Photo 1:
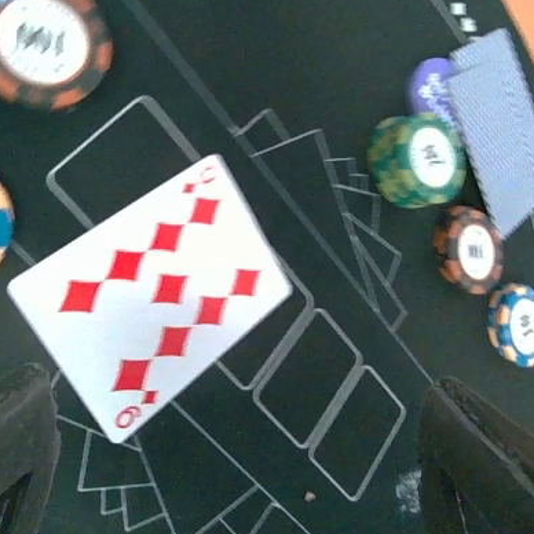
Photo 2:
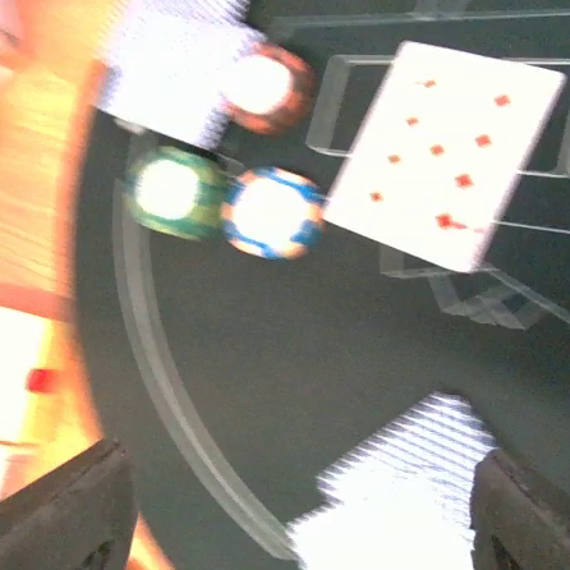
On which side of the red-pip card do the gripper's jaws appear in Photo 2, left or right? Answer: left
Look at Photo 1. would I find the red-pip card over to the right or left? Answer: left
